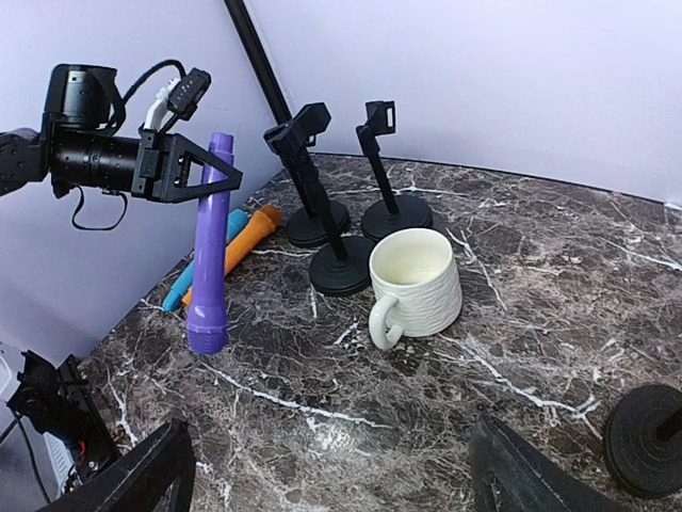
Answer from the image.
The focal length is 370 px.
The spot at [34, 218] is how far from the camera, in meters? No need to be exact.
0.50
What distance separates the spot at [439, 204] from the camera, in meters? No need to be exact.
0.57
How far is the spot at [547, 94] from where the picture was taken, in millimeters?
456
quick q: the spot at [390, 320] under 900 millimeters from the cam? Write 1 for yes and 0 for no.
1
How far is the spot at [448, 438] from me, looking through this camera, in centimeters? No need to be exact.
31
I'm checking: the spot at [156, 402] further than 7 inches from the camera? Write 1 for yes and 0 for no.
1
